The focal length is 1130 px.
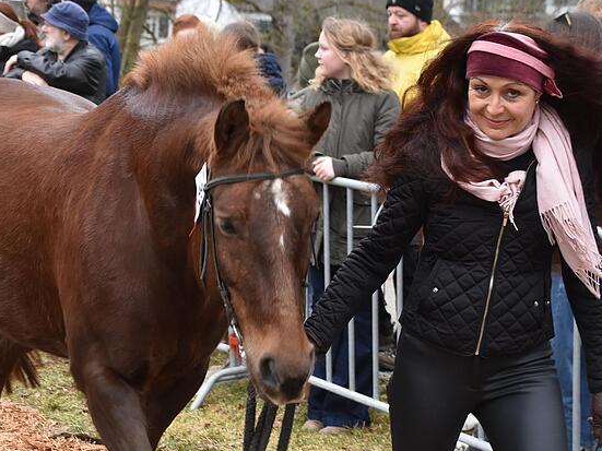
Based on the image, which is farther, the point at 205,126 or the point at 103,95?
the point at 103,95

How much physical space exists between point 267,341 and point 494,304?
0.69 metres

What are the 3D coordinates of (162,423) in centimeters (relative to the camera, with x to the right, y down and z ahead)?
(-52, 73, 420)

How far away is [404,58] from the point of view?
22.3 ft

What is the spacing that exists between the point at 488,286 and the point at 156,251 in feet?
3.71

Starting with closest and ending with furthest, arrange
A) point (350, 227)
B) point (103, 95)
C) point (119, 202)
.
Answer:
point (119, 202) → point (350, 227) → point (103, 95)

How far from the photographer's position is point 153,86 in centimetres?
394

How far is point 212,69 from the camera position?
3.77 metres

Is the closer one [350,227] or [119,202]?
[119,202]

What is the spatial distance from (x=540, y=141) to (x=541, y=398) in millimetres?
750

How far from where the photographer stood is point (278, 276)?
10.3ft

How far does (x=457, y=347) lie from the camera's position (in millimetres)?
3328

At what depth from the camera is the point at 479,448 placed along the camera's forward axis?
517cm

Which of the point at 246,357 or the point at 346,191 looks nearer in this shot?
the point at 246,357

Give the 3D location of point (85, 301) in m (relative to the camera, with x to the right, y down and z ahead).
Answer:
(-0.73, 0.26, 3.83)

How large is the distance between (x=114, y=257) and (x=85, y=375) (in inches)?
17.1

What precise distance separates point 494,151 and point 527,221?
0.23 meters

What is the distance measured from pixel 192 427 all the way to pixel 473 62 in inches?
130

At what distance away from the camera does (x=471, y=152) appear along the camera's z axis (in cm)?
333

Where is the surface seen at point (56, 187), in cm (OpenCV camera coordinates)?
(-88, -14, 408)

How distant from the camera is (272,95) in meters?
3.64

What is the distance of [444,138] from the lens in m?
3.39

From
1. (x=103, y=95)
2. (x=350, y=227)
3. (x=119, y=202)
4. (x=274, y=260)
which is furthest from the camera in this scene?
(x=103, y=95)
